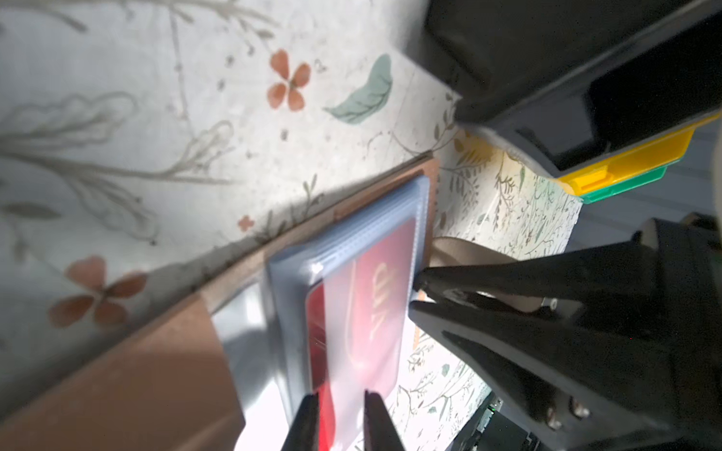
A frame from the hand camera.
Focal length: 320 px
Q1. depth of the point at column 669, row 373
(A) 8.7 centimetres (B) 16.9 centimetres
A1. A

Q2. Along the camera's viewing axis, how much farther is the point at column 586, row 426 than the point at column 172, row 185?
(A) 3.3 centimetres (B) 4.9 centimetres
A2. B

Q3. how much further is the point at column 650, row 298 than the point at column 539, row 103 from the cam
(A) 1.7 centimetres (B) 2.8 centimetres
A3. B

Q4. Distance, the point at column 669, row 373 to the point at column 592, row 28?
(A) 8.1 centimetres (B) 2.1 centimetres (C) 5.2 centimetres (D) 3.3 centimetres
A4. A

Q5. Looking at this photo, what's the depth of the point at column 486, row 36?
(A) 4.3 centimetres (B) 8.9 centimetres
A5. B

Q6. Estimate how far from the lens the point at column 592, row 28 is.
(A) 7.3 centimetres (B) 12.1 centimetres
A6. A

